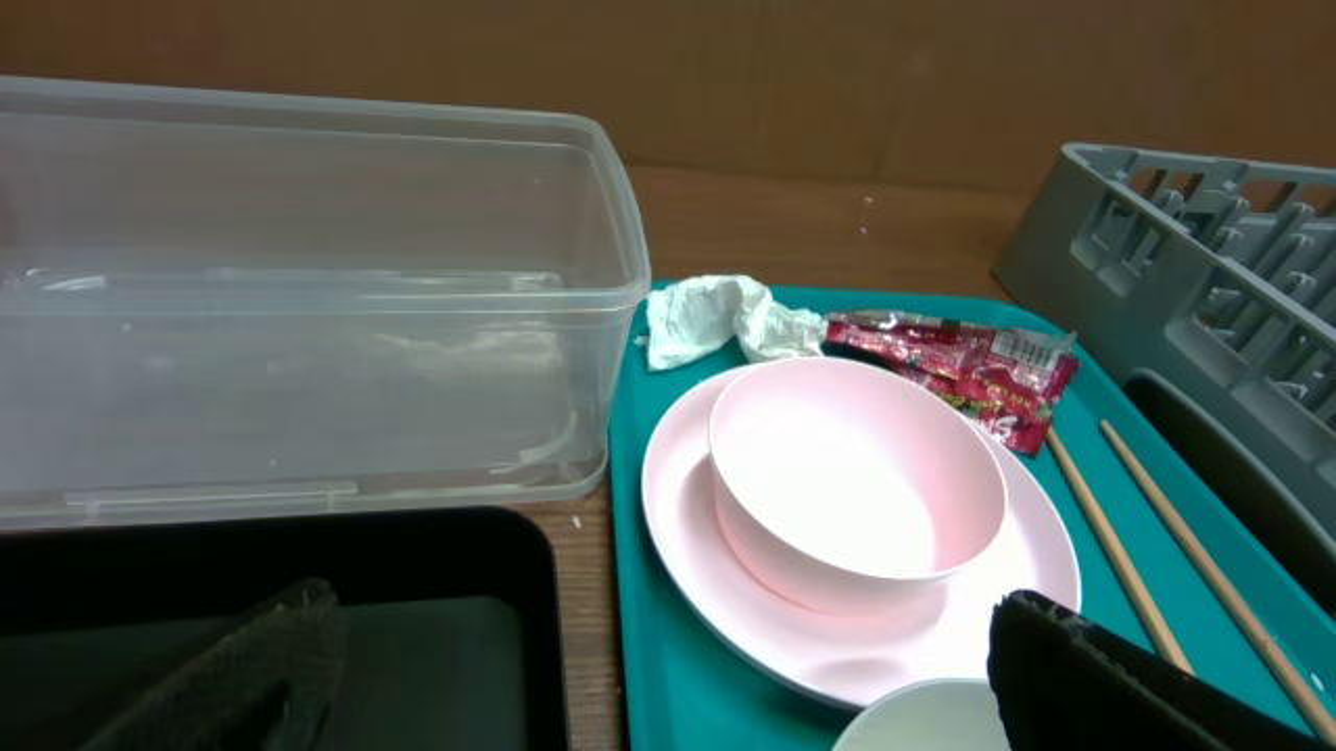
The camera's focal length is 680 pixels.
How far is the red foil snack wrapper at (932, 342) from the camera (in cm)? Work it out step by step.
Real span ≈ 11.2 cm
Endpoints: (862, 310), (1057, 400)
Span in pixels = √((1057 - 862)² + (400 - 310)²) = 215 px
Depth = focal length × real span / span in pixels = 680 × 11.2 / 215 = 35.4 cm
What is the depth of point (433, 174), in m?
0.360
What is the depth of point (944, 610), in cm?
26.8
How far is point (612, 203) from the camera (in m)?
0.302
